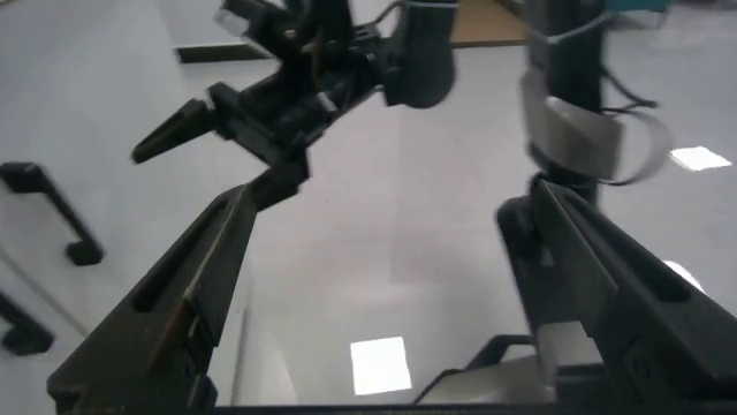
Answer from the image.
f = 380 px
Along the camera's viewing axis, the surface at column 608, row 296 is 8.3 cm out.
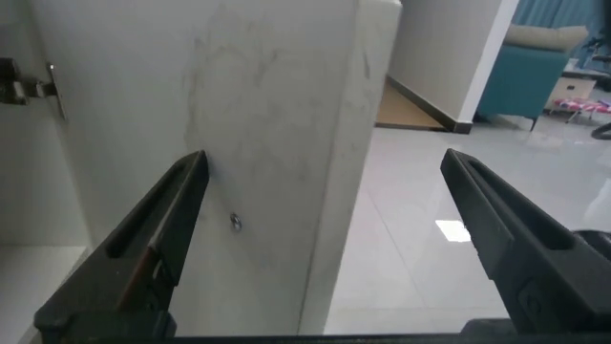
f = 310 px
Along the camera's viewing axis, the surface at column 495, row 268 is 9.4 cm out.
